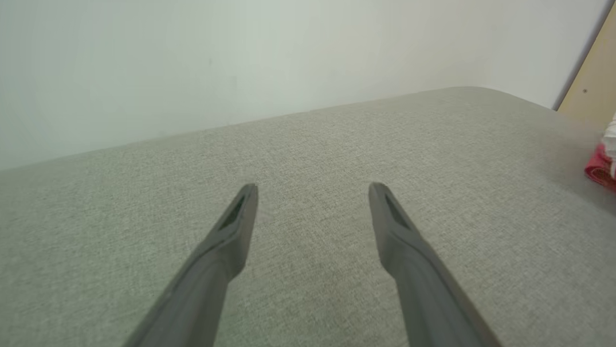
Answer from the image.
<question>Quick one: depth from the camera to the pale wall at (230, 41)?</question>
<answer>15 inches.</answer>
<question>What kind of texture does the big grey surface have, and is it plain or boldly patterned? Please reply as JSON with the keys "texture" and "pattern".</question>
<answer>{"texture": "finely speckled", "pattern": "plain"}</answer>
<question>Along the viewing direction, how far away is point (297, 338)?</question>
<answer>5 inches.</answer>
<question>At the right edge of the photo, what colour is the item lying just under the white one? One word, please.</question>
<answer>Red</answer>
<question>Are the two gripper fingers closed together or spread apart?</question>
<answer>Spread apart</answer>
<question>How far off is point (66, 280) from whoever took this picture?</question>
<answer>5 inches.</answer>
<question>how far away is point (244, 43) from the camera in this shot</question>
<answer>15 inches.</answer>
